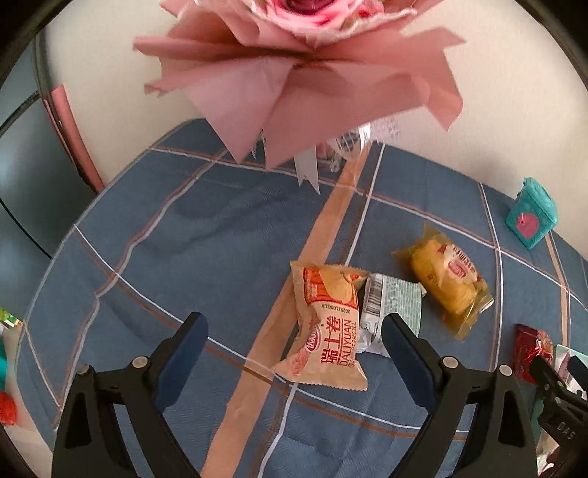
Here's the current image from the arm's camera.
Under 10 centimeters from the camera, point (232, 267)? no
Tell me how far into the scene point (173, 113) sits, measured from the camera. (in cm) Its depth is about 40.2 centimeters.
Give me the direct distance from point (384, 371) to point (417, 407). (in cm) About 4.8 centimeters apart.
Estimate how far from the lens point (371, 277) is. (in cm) 18.0 centimeters.
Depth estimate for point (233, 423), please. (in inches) About 5.3 inches from the camera.
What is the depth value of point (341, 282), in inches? The camera is 6.6 inches from point (341, 282).
